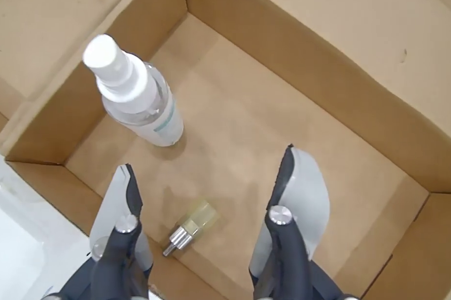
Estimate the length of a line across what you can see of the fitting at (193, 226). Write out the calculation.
Physical span ≈ 6.0 cm
Edge pixels: (165, 256), (212, 207)
Apparent span = √((212 - 165)² + (256 - 207)²) = 68 px
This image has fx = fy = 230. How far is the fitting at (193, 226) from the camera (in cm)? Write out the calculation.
Distance = focal length · physical span / apparent span = 230 · 6.0 / 68 = 20.3 cm
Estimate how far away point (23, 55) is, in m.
0.236
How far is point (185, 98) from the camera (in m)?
0.228
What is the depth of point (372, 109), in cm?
18.4
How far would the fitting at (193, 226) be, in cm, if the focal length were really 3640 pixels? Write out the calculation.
Distance = focal length · physical span / apparent span = 3640 · 6.0 / 68 = 321.2 cm
